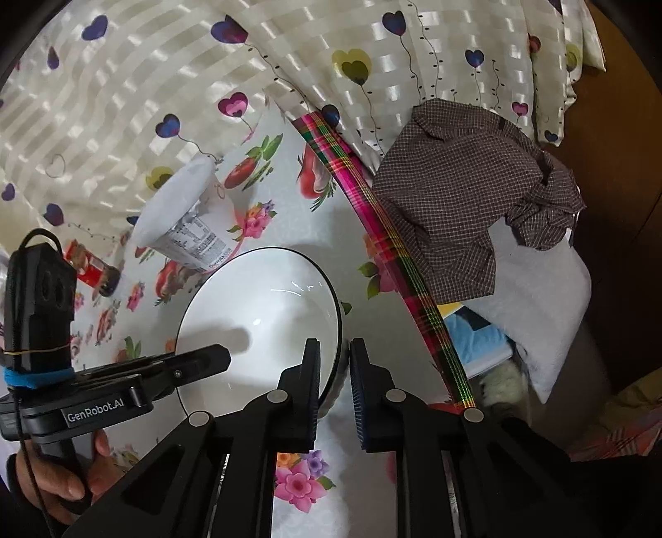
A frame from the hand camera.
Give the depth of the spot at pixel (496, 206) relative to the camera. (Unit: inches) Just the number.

12.4

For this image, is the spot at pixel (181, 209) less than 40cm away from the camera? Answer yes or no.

Yes

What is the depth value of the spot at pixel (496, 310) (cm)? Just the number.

35.4

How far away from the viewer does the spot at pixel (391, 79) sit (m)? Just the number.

0.325

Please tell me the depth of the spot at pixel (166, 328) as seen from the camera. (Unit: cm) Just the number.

25.4

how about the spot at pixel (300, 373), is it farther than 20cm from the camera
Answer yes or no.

No

